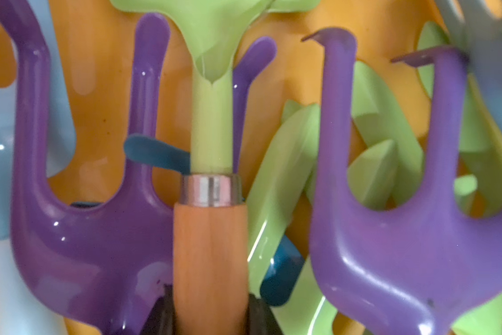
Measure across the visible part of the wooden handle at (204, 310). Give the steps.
True span: about 1.9 cm
Endpoints: (175, 310), (247, 310)
Span in pixels = 247 - 175 = 72 px
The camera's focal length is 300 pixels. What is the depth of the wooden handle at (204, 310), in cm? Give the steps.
Distance from the camera = focal length * true span / span in pixels = 300 * 1.9 / 72 = 7.9 cm
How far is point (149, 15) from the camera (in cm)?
9.4
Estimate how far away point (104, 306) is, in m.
0.095
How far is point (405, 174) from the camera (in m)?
0.098
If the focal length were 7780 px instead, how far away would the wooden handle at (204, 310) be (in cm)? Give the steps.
Distance from the camera = focal length * true span / span in pixels = 7780 * 1.9 / 72 = 205.3 cm
